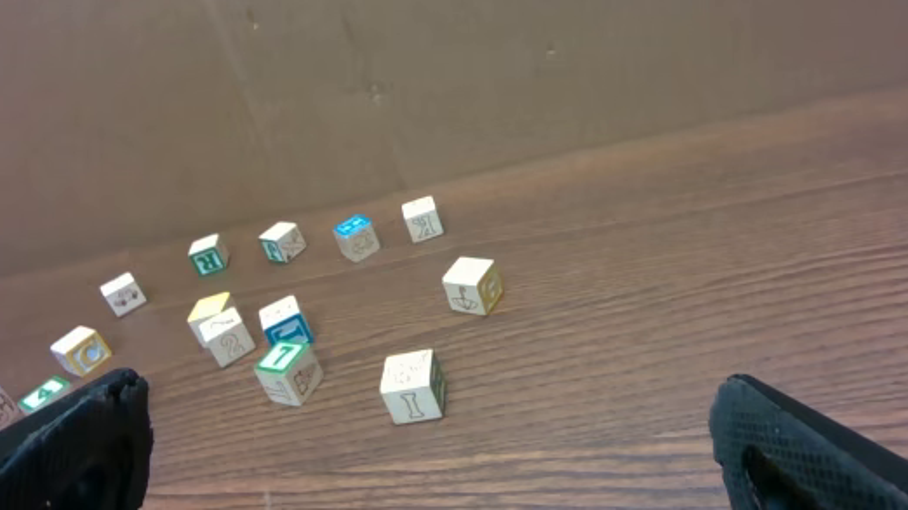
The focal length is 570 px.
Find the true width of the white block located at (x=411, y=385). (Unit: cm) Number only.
3.8
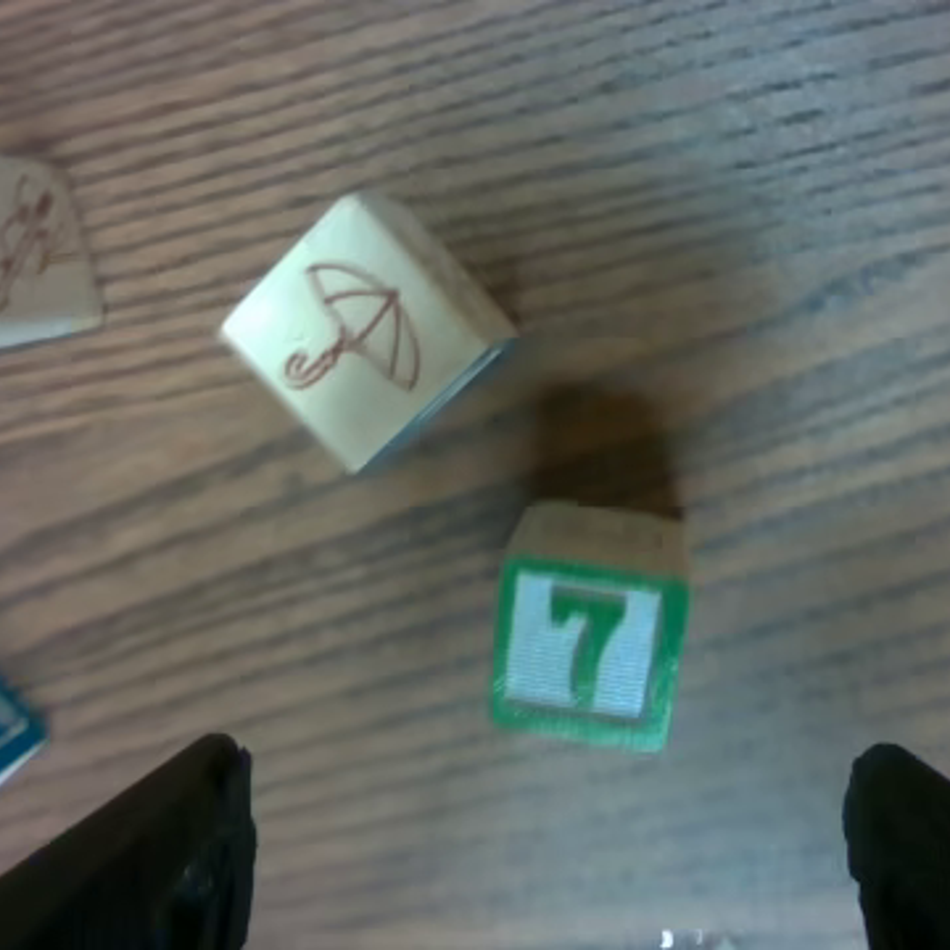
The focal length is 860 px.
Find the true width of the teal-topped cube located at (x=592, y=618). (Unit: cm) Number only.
2.8
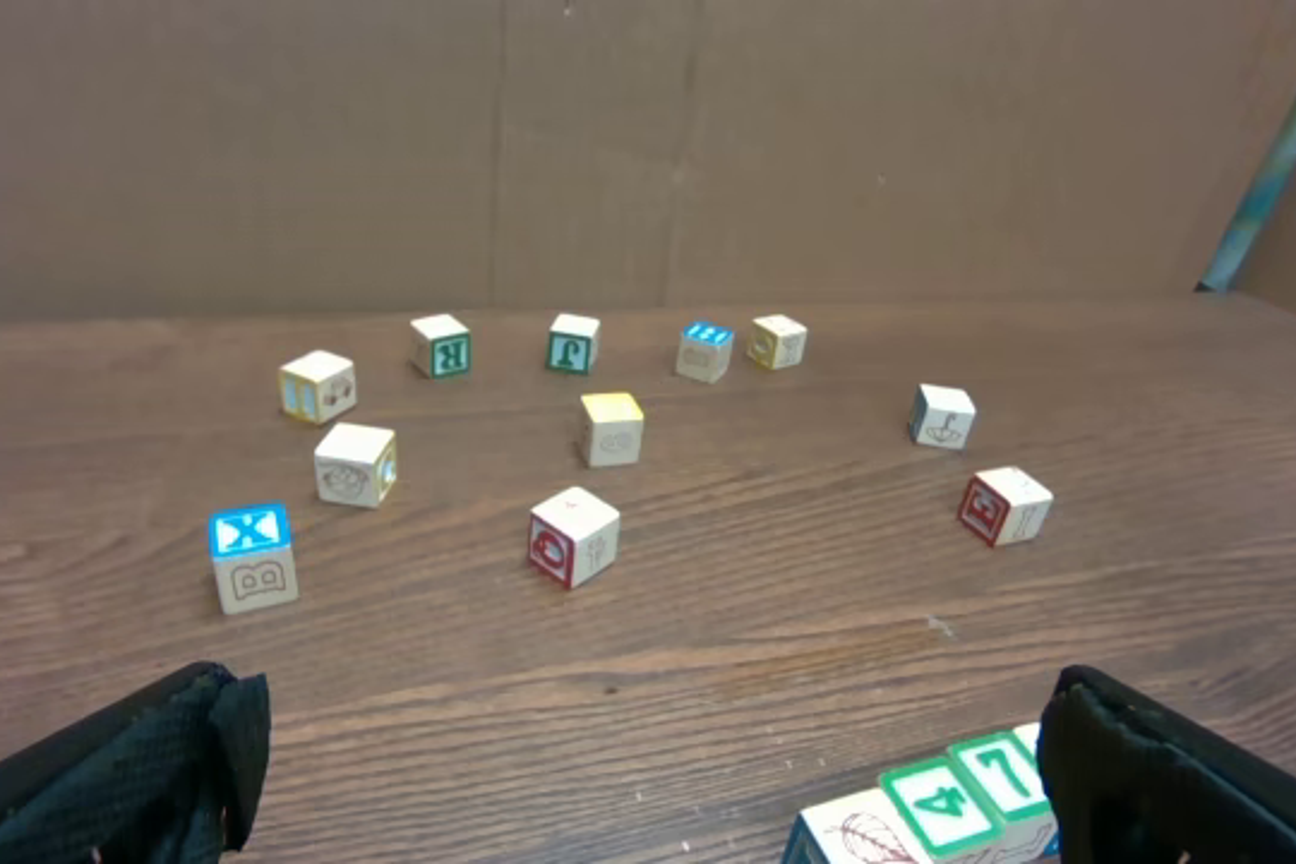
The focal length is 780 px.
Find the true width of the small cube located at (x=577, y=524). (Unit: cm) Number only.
4.4
